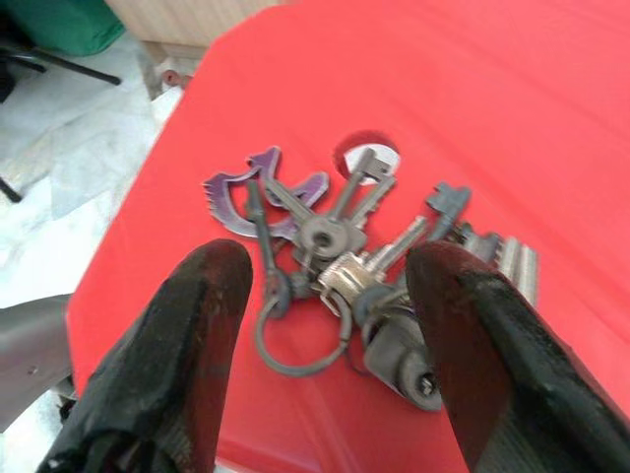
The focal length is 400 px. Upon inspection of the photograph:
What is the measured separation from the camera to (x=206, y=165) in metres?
0.206

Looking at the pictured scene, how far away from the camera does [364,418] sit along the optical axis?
5.00 inches

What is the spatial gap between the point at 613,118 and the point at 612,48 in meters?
0.036

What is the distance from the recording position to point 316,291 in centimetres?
14.8

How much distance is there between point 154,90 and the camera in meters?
1.034

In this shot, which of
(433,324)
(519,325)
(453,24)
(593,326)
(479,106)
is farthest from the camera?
(453,24)

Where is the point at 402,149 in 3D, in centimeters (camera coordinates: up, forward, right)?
(3.6, 17.3, 3.8)

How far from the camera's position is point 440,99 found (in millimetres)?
175

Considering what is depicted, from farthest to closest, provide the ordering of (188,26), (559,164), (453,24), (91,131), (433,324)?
1. (91,131)
2. (188,26)
3. (453,24)
4. (559,164)
5. (433,324)

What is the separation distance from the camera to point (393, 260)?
0.488 feet

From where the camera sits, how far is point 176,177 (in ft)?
0.681

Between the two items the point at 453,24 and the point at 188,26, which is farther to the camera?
the point at 188,26

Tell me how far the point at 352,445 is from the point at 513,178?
0.358 feet

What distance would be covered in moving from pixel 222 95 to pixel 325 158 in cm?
8.1

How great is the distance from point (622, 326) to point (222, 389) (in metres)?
0.117

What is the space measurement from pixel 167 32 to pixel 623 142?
1.070 metres

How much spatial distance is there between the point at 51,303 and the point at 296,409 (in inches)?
11.76

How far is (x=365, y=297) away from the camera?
141 mm

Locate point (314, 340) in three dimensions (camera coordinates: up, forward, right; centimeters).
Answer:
(-4.0, 14.6, 0.0)

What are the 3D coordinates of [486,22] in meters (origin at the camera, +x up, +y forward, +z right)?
(0.098, 0.186, 0.081)

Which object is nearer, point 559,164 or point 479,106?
point 559,164

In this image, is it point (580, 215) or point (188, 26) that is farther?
point (188, 26)

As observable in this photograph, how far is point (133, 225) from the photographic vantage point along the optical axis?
200 millimetres
